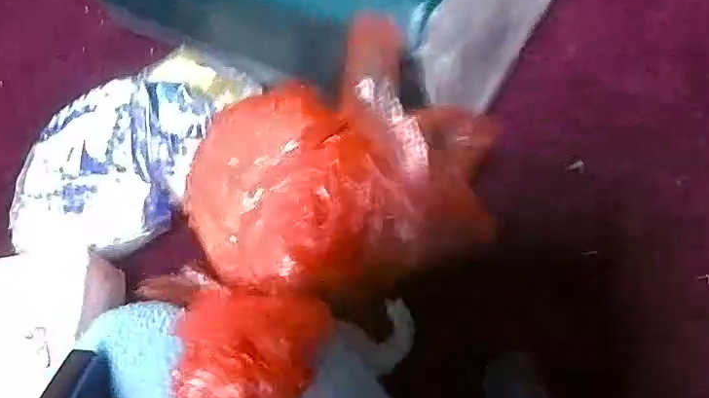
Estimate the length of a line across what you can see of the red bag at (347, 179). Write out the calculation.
Actual size ≈ 6.0 cm
Opposite edges: (215, 271), (452, 108)
Apparent size = sqrt((452 - 215)^2 + (271 - 108)^2) = 288 px
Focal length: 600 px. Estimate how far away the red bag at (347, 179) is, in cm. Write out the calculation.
Distance = focal length * actual size / apparent size = 600 * 6.0 / 288 = 12.5 cm
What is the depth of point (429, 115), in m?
0.112
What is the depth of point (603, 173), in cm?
13.5
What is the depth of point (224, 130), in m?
0.135
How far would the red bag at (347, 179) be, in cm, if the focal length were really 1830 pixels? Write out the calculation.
Distance = focal length * actual size / apparent size = 1830 * 6.0 / 288 = 38.1 cm
